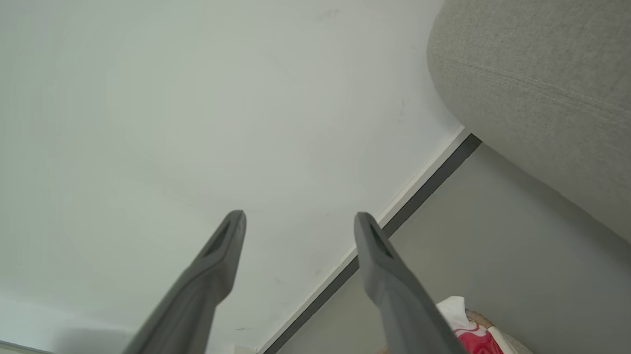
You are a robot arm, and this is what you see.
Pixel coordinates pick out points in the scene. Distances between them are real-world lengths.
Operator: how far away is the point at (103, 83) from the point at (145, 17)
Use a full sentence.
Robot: The estimated distance from the point at (103, 83) to the point at (145, 17) is 5.6 in.
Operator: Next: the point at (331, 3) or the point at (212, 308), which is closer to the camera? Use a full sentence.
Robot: Of the point at (212, 308) and the point at (331, 3), the one nearer the lens is the point at (212, 308).
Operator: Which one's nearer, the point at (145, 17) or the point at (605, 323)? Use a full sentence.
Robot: For the point at (145, 17) versus the point at (605, 323), closer to the camera is the point at (605, 323).
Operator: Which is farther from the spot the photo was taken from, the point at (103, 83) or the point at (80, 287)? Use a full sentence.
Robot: Of the pair the point at (103, 83) and the point at (80, 287), the one farther out is the point at (80, 287).
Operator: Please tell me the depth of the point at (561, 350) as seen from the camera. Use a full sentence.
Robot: The scene depth at the point at (561, 350) is 14.0 in.
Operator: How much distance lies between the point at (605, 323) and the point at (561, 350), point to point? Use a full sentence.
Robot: The distance of the point at (605, 323) from the point at (561, 350) is about 2.6 in.
